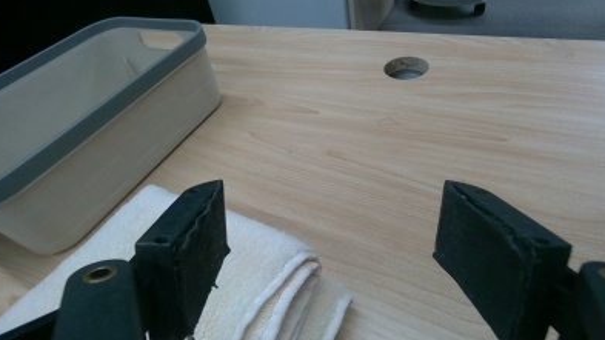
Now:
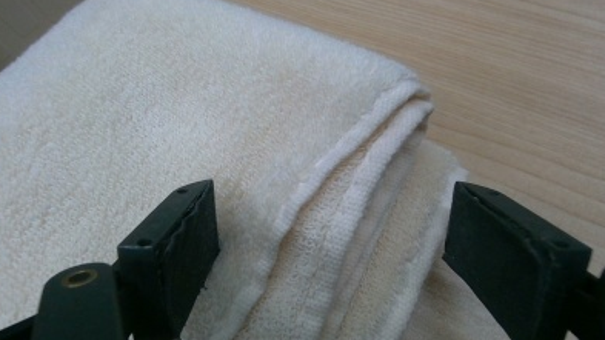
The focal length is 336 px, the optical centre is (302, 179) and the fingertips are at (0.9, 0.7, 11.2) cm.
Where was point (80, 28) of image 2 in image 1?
[120, 220]
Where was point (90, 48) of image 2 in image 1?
[120, 230]
